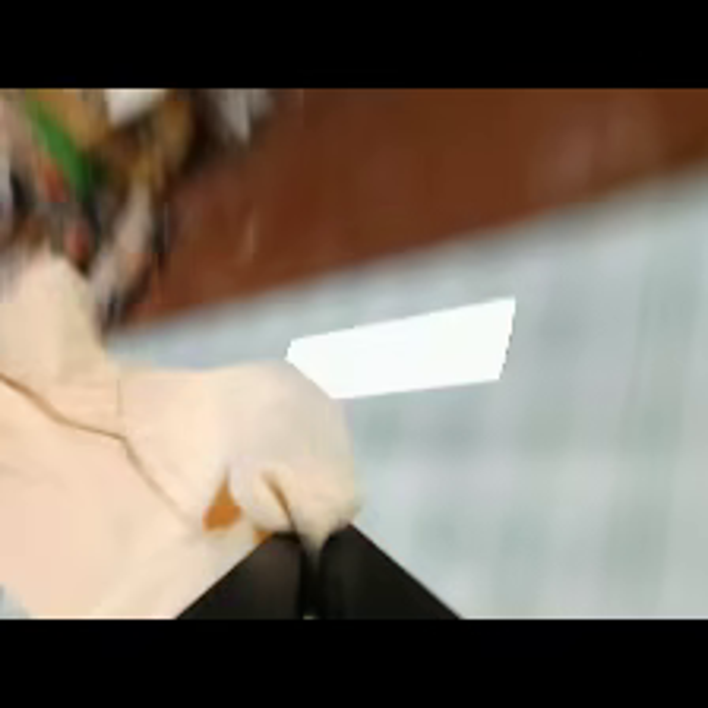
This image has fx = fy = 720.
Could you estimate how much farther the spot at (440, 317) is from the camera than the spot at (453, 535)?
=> 10.1cm
